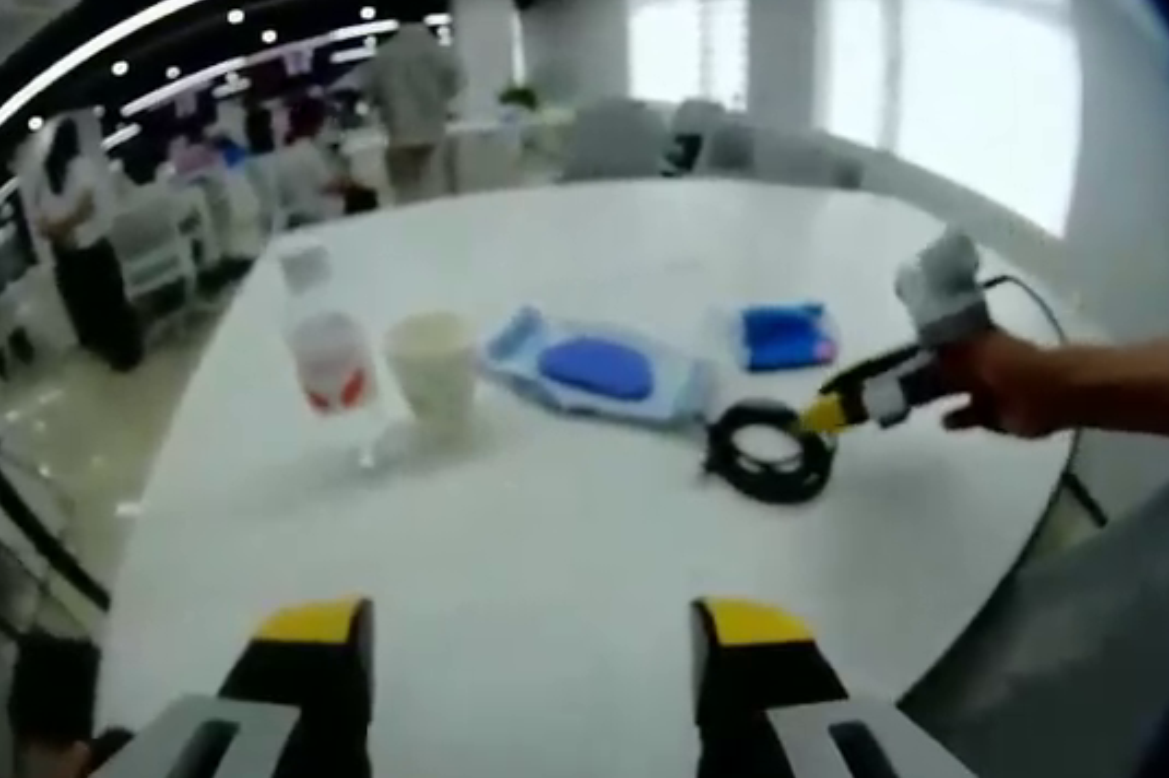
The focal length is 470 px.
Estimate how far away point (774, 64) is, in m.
2.120
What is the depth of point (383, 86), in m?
2.074
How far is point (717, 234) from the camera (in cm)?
76.2
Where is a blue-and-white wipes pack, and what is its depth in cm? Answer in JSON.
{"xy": [577, 368], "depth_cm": 41.5}
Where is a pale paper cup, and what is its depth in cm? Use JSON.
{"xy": [431, 348], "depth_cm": 32.4}
